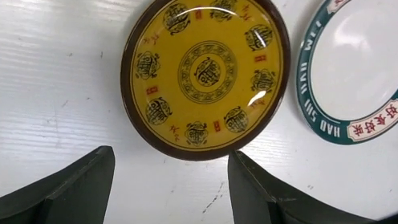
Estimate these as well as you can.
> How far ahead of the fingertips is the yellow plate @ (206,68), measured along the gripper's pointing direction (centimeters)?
12.1 cm or so.
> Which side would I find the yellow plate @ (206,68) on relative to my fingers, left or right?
Going by the photo, right.
